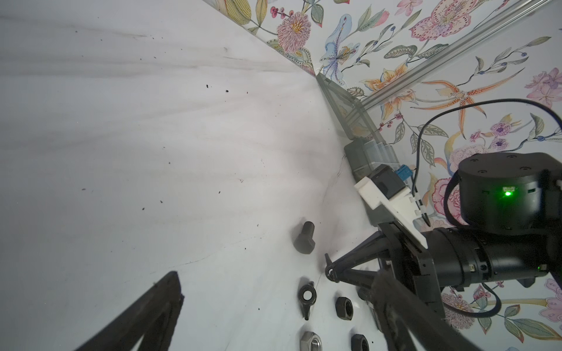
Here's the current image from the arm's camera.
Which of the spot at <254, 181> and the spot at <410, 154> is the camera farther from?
spot at <410, 154>
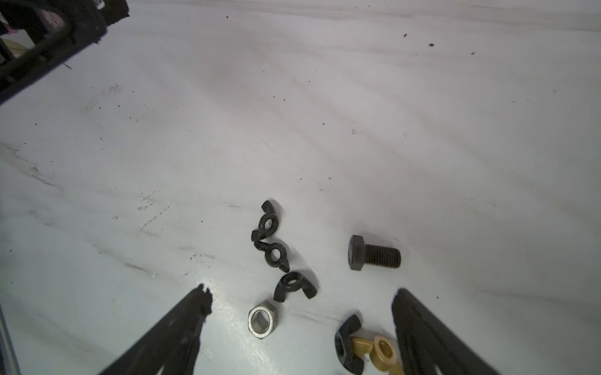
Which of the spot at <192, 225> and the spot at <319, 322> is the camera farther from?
spot at <192, 225>
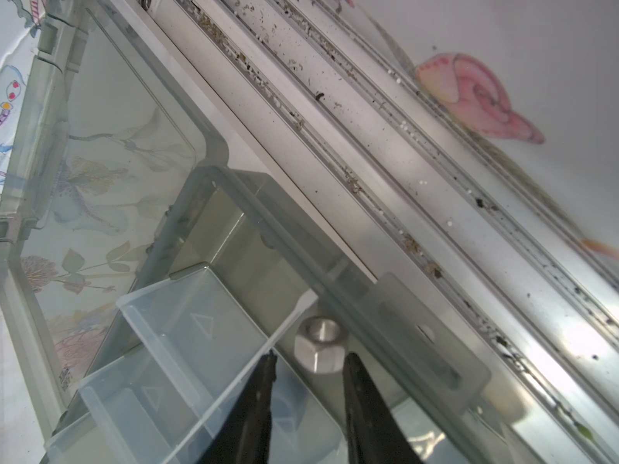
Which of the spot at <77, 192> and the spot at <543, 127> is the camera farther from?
spot at <77, 192>
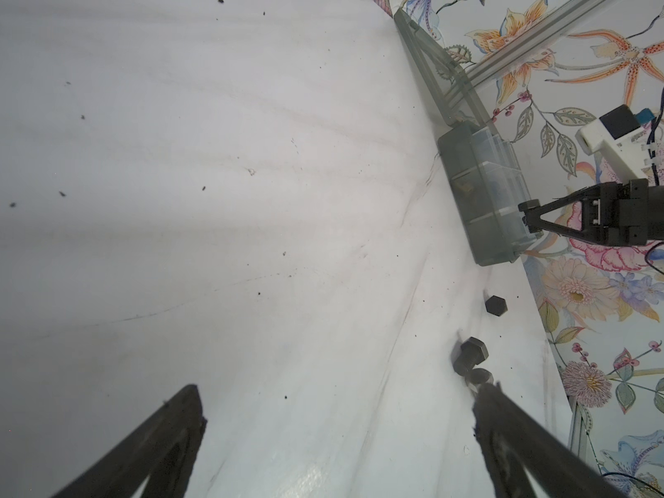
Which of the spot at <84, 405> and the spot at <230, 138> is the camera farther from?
spot at <230, 138>
